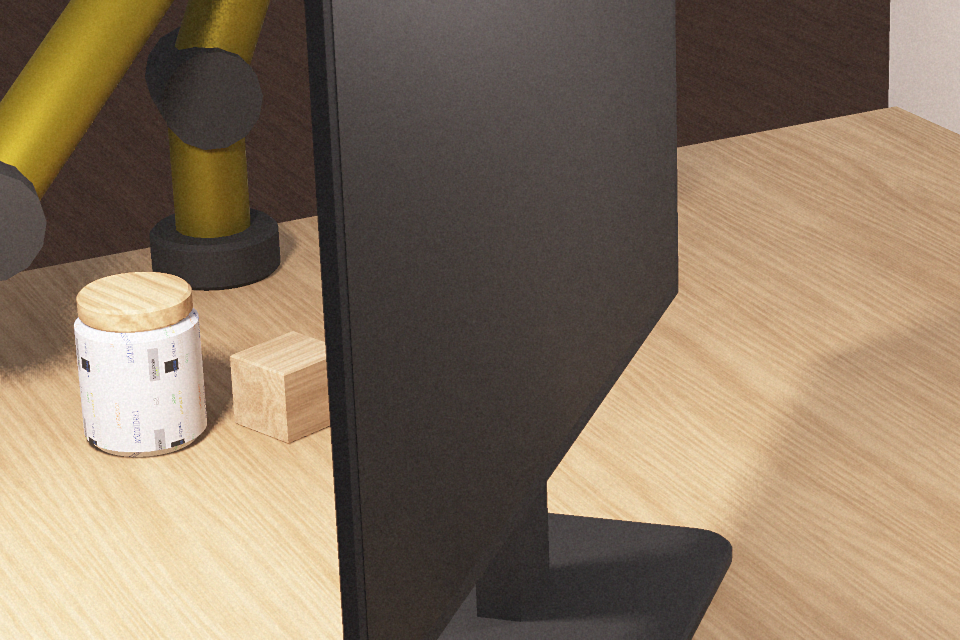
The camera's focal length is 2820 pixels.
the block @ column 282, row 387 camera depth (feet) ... 6
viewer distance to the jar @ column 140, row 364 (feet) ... 6
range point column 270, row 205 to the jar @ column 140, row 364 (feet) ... 10
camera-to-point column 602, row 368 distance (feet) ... 5
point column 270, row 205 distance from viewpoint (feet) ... 16
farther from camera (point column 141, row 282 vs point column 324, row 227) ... point column 141, row 282
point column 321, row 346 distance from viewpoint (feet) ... 6
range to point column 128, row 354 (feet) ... 6
